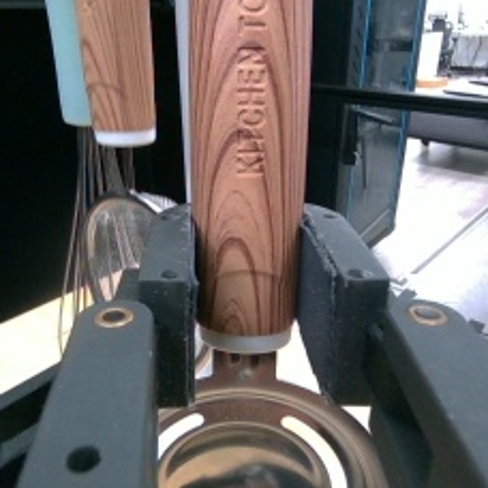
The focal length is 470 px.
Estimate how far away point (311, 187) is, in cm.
159.8
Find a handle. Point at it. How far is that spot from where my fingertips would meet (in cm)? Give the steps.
Where the fingertips would meet: at (253, 258), depth: about 11.2 cm
Handle: at (251, 135), depth: about 8.9 cm
Ahead = object depth - fingertip depth = 8.9 - 11.2 = -2.3 cm
Right of the fingertips: about -0.2 cm
Down from the fingertips: about -2.5 cm
Total distance = sqrt(ahead^2 + right^2 + down^2) = sqrt((-2.3)^2 + (-0.2)^2 + (-2.5)^2) = 3.4 cm
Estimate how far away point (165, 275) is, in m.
0.077
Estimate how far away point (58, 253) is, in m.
1.307
